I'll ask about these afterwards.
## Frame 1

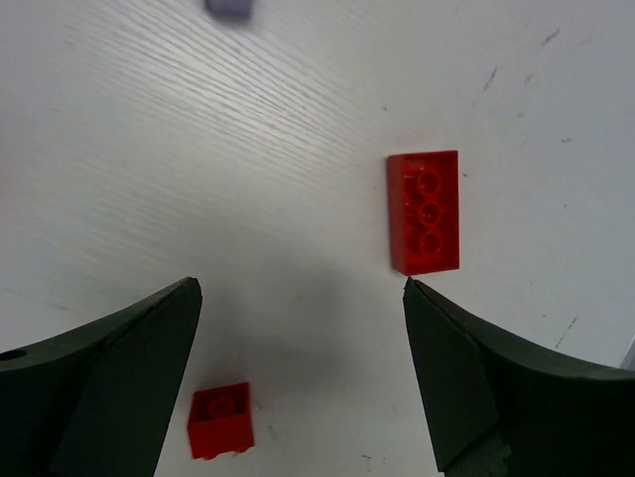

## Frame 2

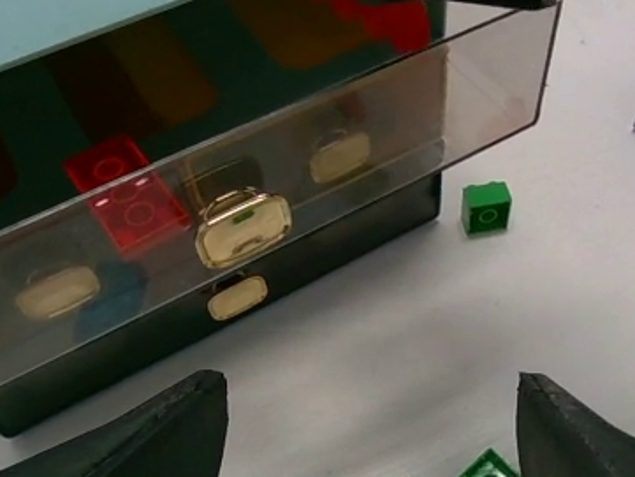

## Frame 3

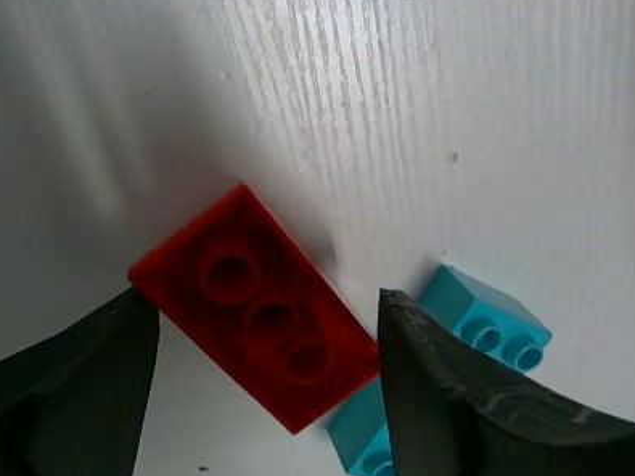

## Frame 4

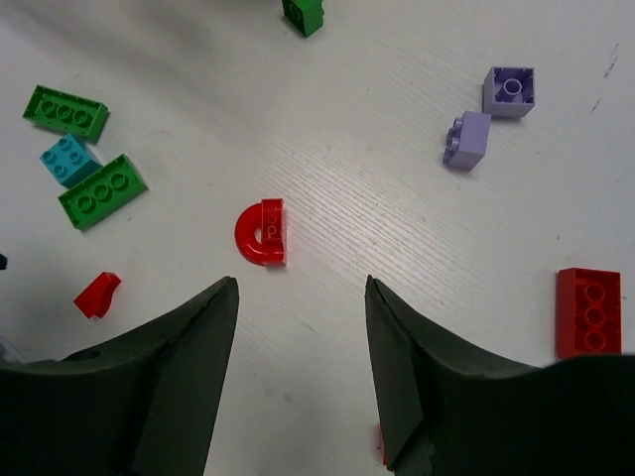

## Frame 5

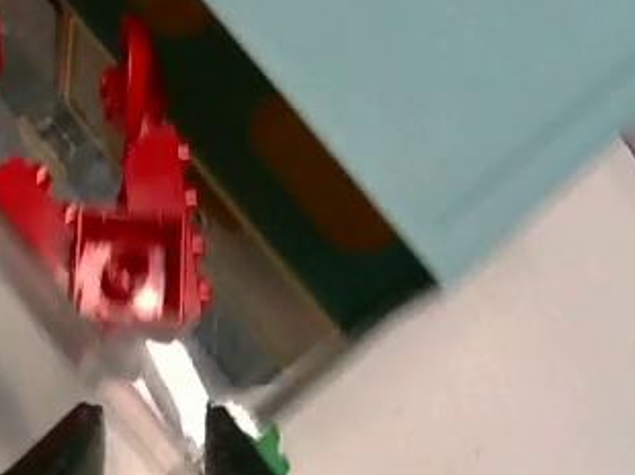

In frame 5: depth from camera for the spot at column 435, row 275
229 millimeters

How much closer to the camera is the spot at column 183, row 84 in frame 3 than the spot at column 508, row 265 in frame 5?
387 millimeters

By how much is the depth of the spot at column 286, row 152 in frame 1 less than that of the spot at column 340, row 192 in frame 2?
104 millimeters

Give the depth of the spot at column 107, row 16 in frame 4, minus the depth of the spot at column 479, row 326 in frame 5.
-151 millimeters

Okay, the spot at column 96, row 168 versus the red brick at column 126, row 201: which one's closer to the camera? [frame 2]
The red brick at column 126, row 201

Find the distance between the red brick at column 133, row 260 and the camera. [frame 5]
224 millimeters

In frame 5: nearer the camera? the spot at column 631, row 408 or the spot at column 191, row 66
The spot at column 191, row 66

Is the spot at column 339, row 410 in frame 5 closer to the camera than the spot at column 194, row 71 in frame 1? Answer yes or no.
No

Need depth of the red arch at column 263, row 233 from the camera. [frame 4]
291 millimeters

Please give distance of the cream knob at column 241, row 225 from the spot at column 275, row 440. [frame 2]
199 millimeters

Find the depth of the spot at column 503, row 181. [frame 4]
303 millimeters

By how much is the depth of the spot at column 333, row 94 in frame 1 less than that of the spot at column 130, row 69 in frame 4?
137 millimeters

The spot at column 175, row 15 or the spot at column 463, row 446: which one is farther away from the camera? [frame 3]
The spot at column 175, row 15

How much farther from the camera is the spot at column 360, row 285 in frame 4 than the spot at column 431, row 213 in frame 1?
89 millimeters

